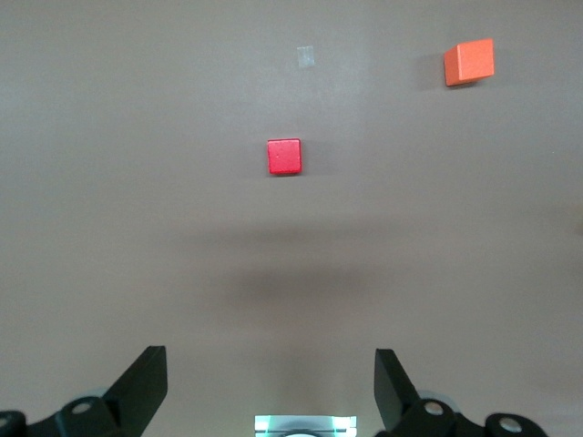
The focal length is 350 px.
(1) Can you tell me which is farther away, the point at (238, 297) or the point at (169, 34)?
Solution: The point at (238, 297).
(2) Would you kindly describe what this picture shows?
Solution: The picture shows a red cube and an orange cube on a plain grey surface, with a small pale square patch nearby and two black gripper fingers at the bottom edge.
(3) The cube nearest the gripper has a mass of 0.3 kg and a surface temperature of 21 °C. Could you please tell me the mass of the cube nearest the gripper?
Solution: 0.3 kg
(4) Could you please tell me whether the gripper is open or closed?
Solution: It is open.
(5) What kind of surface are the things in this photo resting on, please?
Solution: They are resting on a plain, smooth grey surface.
